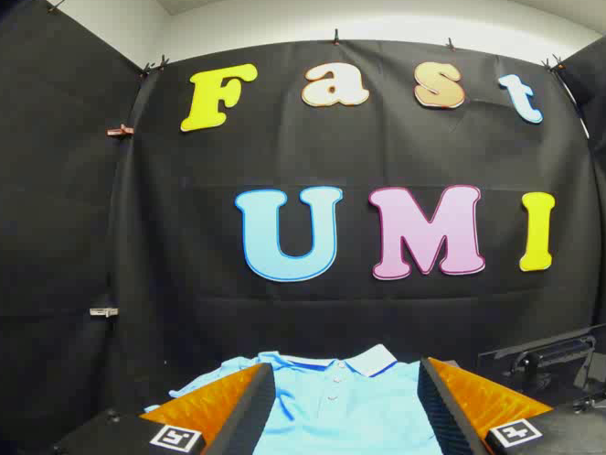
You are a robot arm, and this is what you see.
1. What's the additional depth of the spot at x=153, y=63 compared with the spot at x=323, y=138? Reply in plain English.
Seen from the camera, the spot at x=153, y=63 lies further off than the spot at x=323, y=138 by about 18.3 cm.
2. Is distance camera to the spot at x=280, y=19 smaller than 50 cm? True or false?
false
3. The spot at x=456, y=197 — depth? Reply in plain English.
The spot at x=456, y=197 appears at a camera distance of 81.7 cm.
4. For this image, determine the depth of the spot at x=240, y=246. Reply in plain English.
Judging by eye, the spot at x=240, y=246 is 89.0 cm from the camera.
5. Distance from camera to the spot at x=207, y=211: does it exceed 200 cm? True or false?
false
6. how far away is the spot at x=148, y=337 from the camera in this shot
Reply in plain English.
The spot at x=148, y=337 lies at roughly 87.1 cm from the camera.
